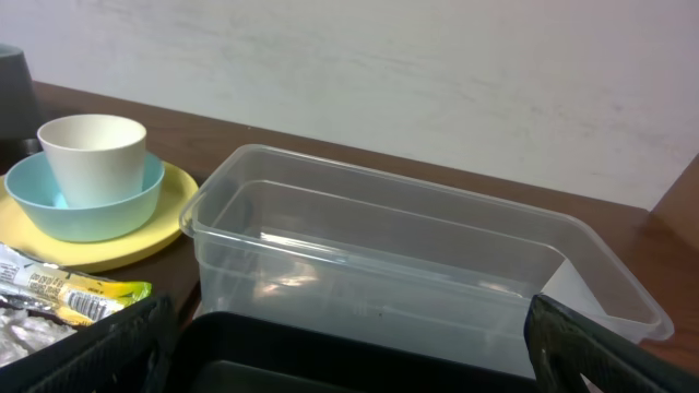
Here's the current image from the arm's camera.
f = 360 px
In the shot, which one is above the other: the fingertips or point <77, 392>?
The fingertips
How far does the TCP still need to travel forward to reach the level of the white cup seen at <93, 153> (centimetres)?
19.5 cm
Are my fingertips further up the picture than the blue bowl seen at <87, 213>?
No
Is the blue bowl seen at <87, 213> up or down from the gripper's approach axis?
Down
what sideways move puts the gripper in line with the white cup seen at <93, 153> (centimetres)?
Left by 20.3 cm
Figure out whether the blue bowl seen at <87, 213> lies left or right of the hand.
Left
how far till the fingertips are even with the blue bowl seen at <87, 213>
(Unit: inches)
7.0 in
